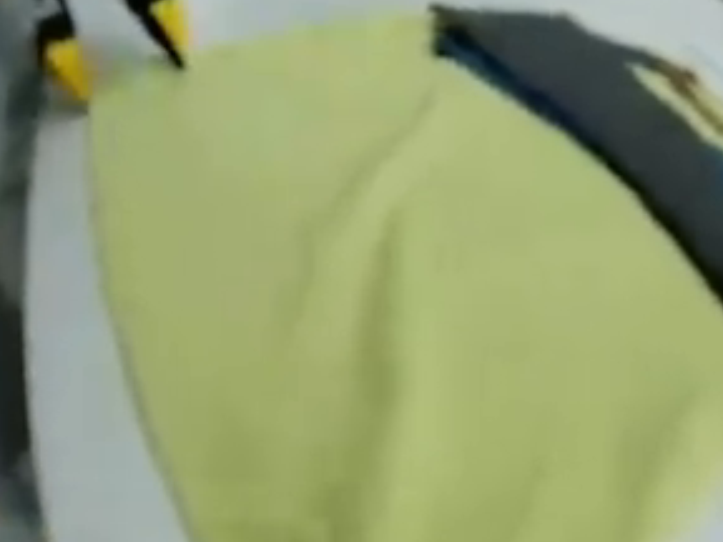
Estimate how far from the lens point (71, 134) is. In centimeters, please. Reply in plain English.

Point (71, 134) appears at a camera distance of 24.9 centimeters.

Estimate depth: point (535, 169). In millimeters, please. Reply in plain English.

The camera sees point (535, 169) at a depth of 230 millimeters.

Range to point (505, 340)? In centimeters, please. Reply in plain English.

In this image, the depth of point (505, 340) is roughly 16.1 centimeters.

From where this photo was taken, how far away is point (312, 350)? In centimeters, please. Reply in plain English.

The z-distance from the camera to point (312, 350) is 15.6 centimeters.

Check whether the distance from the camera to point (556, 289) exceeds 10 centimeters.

yes

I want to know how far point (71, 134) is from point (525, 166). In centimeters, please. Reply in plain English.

Point (71, 134) and point (525, 166) are 23.2 centimeters apart.

